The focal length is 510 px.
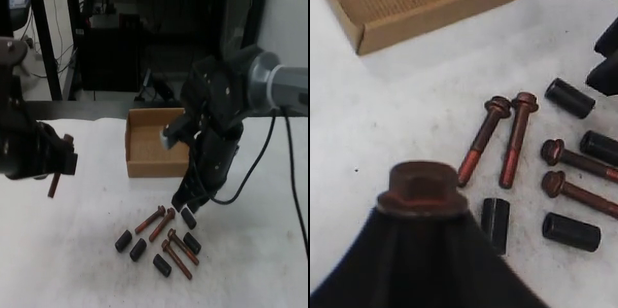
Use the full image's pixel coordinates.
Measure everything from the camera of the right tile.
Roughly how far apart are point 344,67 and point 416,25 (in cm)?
6.3

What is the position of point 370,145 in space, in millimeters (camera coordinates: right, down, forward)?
(-65, -5, 350)

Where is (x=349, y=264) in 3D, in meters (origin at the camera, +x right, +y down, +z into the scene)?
(-0.020, 0.019, 0.089)

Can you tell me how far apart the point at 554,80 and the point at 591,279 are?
0.473ft

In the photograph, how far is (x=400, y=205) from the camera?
10.4 cm

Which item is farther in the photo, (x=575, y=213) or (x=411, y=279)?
(x=575, y=213)

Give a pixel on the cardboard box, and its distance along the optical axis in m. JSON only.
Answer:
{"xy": [336, 2], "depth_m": 0.349}

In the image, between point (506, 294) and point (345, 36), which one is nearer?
point (506, 294)

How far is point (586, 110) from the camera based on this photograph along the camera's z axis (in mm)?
395

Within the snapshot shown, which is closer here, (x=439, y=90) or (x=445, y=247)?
(x=445, y=247)

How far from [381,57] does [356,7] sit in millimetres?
47

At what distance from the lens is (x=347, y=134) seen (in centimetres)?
34.8

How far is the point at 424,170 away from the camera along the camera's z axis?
0.107 meters

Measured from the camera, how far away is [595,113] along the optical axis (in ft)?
1.353

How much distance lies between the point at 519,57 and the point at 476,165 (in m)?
0.106

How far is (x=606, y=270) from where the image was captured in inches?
14.47

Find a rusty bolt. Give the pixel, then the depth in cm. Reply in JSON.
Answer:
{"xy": [421, 187], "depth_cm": 10.4}

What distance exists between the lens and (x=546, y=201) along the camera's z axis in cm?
37.3

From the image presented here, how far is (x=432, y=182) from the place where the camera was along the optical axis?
0.105 meters
